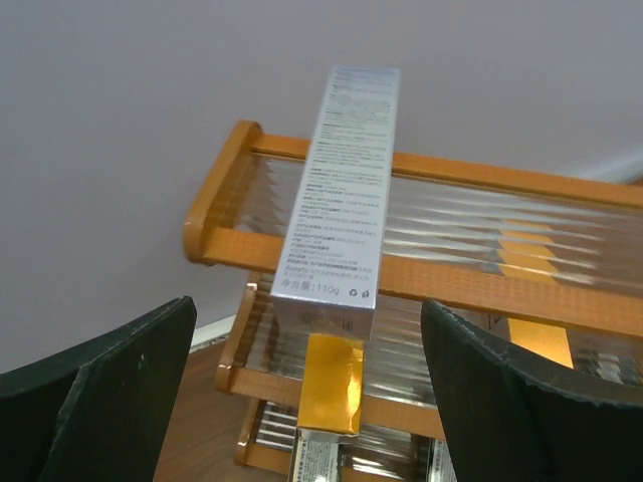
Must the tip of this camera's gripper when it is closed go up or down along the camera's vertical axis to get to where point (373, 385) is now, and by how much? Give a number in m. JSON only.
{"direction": "down", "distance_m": 0.087}

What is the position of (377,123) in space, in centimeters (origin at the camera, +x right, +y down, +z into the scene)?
(2.7, -6.7, 21.6)

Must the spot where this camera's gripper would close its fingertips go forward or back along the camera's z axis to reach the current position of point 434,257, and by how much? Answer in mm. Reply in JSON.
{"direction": "forward", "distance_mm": 76}

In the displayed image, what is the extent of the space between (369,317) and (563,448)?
10.1 cm

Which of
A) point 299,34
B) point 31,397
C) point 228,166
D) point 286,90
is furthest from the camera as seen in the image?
point 286,90

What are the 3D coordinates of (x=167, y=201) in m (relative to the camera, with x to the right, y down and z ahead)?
(-0.138, -0.037, 0.336)

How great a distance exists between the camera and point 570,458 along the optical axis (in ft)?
0.20

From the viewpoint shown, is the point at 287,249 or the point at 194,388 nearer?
the point at 287,249

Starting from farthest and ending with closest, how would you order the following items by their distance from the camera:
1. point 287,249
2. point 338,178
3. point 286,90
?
1. point 286,90
2. point 338,178
3. point 287,249

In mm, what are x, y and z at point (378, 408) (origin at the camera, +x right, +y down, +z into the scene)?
(38, 123, 294)

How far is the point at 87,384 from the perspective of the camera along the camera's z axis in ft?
0.27

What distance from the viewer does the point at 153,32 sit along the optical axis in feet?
0.76

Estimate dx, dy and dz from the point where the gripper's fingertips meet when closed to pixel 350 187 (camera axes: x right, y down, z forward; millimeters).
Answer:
(19, -52, 41)

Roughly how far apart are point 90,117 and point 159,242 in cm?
14.0

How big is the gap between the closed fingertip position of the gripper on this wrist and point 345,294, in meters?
0.02

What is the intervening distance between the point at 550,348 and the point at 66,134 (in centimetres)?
35.7

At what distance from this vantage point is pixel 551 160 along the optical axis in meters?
0.56

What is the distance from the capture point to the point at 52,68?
22.6 centimetres

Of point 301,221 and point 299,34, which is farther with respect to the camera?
point 299,34

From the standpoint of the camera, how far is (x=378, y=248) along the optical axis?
169 mm

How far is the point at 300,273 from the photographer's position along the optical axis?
0.16 meters

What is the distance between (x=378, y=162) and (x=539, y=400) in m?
0.15

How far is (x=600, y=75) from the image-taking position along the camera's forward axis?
44.8cm

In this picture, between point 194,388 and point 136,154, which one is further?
point 194,388

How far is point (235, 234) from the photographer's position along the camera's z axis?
0.22m

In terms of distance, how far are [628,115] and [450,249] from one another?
517 millimetres

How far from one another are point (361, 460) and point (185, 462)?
0.614ft
